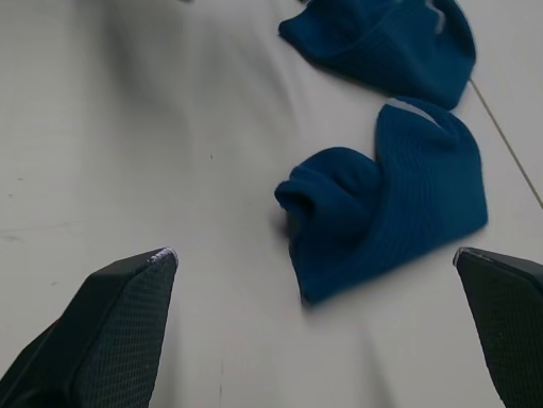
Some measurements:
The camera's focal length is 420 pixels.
The camera is separated from the point at <166, 233> by 0.179 metres.
The camera is separated from the point at <414, 239> by 0.209 metres.
The camera is separated from the point at <485, 207> by 0.263 metres.
The camera is separated from the point at <298, 281> by 0.184 metres.
The camera is separated from the point at <149, 165> by 0.197 metres.
The camera is separated from the point at <366, 391> by 0.168 metres.
The distance from the camera to the point at <509, 366> is 0.077 metres.
The actual distance between the point at <414, 239> and the point at <166, 233> is close to 0.122 metres.
